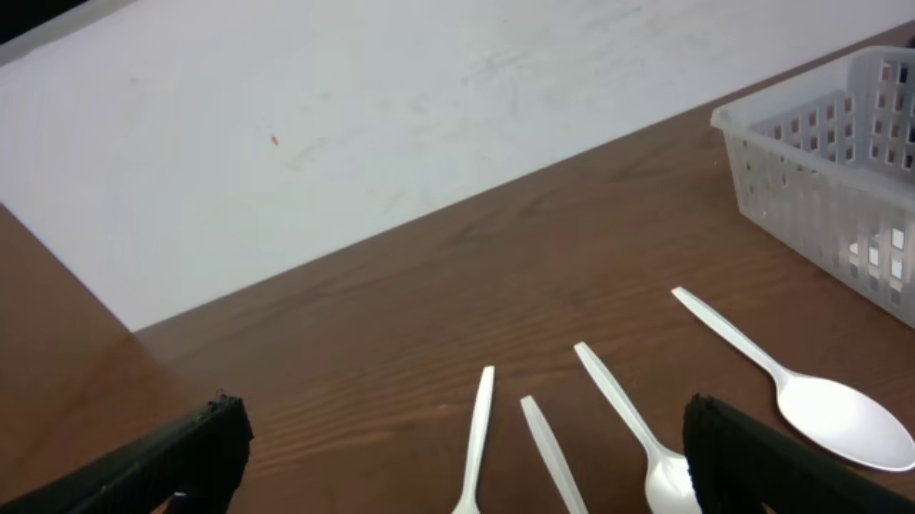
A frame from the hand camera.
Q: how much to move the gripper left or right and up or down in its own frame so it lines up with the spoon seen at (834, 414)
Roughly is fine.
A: 7in right and 4in down
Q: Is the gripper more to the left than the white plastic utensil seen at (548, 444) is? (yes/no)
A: Yes
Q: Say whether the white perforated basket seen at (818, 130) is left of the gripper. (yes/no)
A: No
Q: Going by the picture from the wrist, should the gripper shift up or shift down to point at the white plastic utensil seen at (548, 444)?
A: Down
